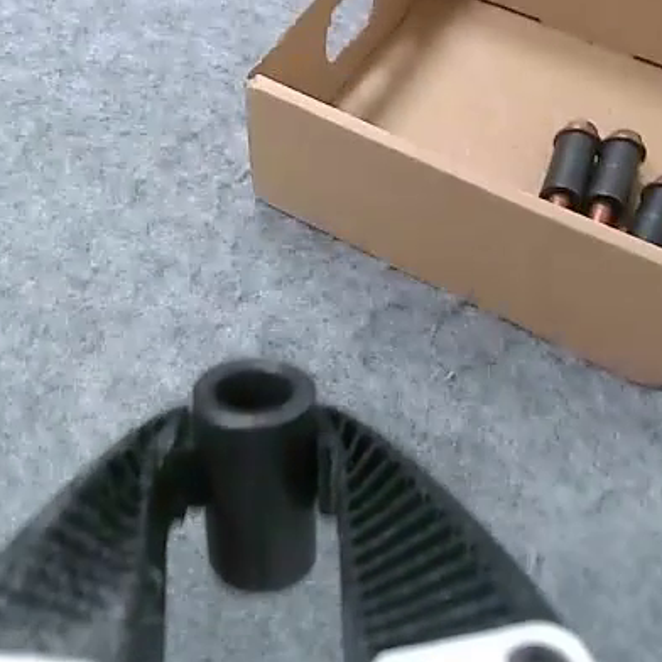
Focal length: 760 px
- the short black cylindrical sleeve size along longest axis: 3.9 cm
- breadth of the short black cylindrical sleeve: 1.9 cm
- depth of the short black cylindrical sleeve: 12.1 cm
